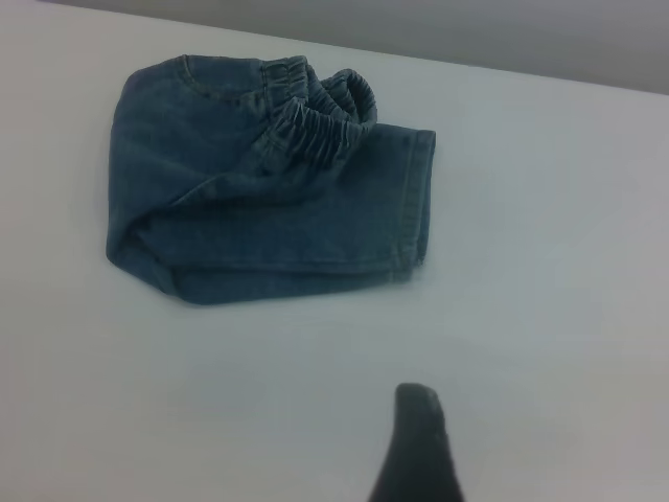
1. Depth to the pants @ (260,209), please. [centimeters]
55.6
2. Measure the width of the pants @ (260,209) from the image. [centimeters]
29.5
